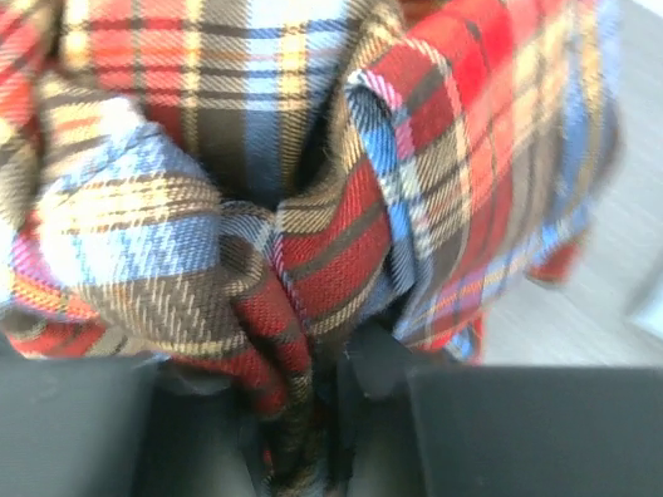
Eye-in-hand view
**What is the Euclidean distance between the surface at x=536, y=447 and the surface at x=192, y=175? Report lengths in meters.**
0.064 m

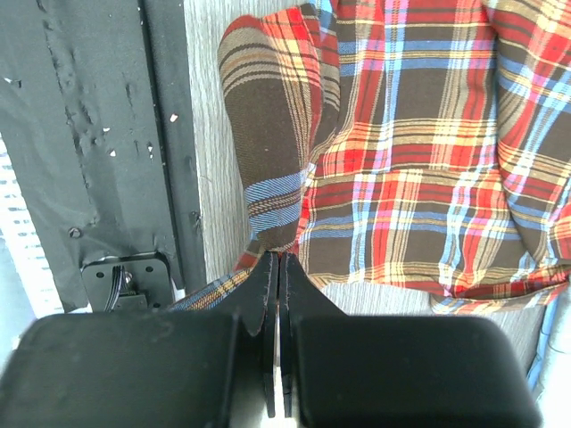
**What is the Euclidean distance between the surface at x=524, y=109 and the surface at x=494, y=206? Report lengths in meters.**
0.103 m

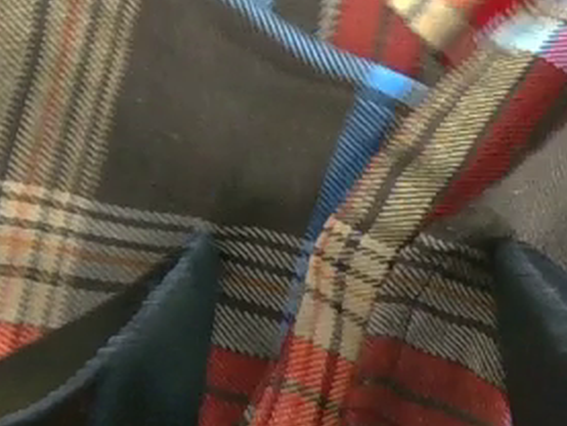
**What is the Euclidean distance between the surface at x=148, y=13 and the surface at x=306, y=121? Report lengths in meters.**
0.033 m

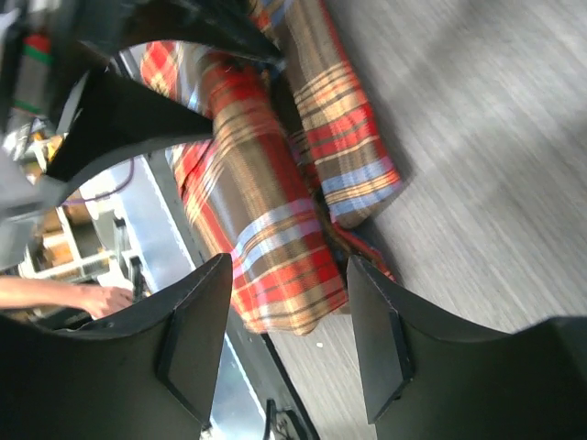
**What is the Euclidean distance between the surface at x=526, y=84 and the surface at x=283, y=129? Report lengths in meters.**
0.134 m

